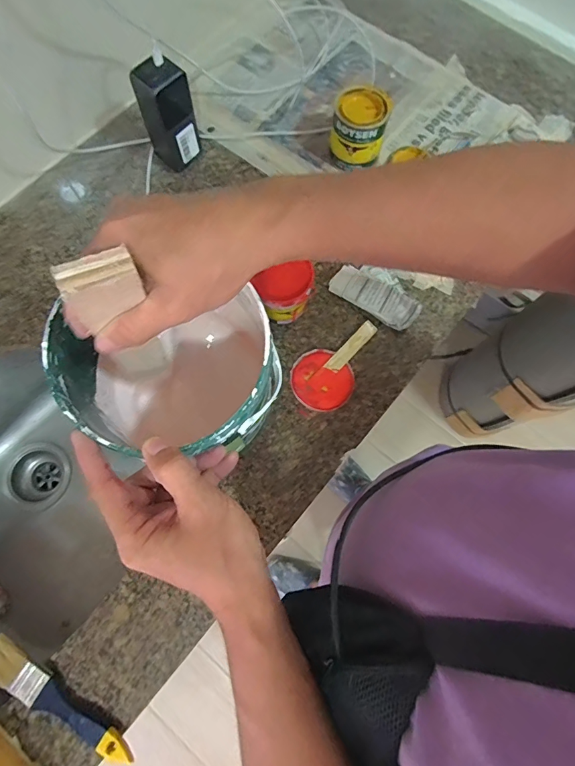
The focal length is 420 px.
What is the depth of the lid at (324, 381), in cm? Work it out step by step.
Edge pixels: (289, 380), (354, 380)
Real span ≈ 8.2 cm
Apparent span = 354 − 289 = 65 px
Depth = focal length × real span / apparent span = 420 × 8.2 / 65 = 53.0 cm
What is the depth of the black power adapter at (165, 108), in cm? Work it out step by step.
Edge pixels: (150, 56), (186, 168)
Real span ≈ 15.6 cm
Apparent span = √((186 − 150)² + (168 − 56)²) = 118 px
Depth = focal length × real span / apparent span = 420 × 15.6 / 118 = 55.5 cm
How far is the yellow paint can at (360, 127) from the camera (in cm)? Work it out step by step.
Edge pixels: (370, 86), (345, 168)
Real span ≈ 11.5 cm
Apparent span = √((370 − 345)² + (168 − 86)²) = 86 px
Depth = focal length × real span / apparent span = 420 × 11.5 / 86 = 56.2 cm
